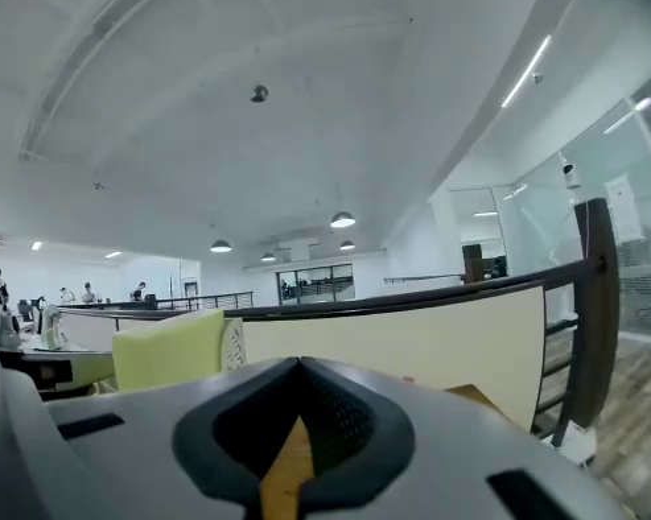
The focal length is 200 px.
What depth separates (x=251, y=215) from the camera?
200.40 inches

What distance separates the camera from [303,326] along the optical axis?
0.55 m

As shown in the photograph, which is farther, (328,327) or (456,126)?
(456,126)

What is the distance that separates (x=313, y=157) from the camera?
11.062ft

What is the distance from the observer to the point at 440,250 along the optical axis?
2.95 meters

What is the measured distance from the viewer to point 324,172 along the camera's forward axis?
3.82 metres

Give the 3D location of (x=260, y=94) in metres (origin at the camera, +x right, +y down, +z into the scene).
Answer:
(-0.555, -1.525, 1.459)

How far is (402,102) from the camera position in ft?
7.18

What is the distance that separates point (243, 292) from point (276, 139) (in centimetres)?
522.3

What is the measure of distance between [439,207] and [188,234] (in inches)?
231.07

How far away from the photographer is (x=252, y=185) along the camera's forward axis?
12.726 ft

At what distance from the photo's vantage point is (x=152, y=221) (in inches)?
149.87

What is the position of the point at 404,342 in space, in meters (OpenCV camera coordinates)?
(0.221, 0.225, 0.514)

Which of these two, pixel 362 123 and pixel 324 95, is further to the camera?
pixel 362 123

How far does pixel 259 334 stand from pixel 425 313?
1.625 ft

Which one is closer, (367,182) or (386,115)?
(386,115)

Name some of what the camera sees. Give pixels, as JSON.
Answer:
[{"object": "folder", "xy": [164, 350]}]

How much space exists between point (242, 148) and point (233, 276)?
186.44 inches
